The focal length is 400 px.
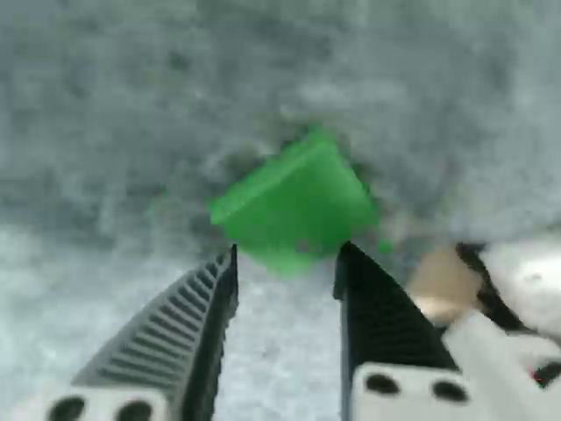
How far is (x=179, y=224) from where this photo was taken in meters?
0.109

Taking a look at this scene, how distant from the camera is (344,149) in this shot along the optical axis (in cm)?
10.7

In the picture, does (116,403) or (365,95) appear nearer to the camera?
(116,403)

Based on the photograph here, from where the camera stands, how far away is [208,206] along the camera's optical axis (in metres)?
0.108

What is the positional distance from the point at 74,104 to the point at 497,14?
0.327ft

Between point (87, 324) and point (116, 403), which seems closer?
point (116, 403)

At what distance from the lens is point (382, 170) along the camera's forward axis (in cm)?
11.2

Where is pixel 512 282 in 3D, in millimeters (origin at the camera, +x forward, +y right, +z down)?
(126, 76, 24)

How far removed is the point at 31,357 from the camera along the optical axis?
128 mm

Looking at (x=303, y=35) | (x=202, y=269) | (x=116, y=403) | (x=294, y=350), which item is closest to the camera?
(x=116, y=403)

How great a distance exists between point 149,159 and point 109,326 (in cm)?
6.0

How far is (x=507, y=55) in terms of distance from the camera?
0.100m

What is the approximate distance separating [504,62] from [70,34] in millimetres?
102

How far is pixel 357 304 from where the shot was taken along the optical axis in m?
0.098

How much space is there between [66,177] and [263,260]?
5.7cm

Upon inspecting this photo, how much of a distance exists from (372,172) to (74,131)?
0.251 ft

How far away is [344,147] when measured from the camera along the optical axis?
4.22 inches

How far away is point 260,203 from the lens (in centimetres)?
10.8

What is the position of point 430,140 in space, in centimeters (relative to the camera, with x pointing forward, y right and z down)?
(11.0, 4.4, -1.8)

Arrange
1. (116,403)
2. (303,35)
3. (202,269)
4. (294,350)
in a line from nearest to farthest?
1. (116,403)
2. (303,35)
3. (202,269)
4. (294,350)

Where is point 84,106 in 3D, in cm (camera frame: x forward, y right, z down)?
(8.9, -4.1, -2.2)

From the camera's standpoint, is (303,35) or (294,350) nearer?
(303,35)

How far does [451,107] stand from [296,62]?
0.044 m
